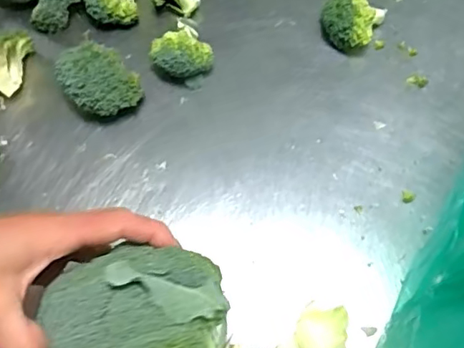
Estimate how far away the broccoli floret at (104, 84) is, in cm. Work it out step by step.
Edges: (67, 49), (126, 111)
Actual size ~ 7.3 cm
Apparent size = sqrt((126 - 67)**2 + (111 - 49)**2) = 86 px
Focal length ~ 560 px
Depth = focal length * actual size / apparent size = 560 * 7.3 / 86 = 47.5 cm
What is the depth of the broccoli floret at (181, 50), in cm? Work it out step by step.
Edges: (164, 33), (205, 74)
Actual size ~ 5.2 cm
Apparent size = sqrt((205 - 164)**2 + (74 - 33)**2) = 58 px
Depth = focal length * actual size / apparent size = 560 * 5.2 / 58 = 50.2 cm
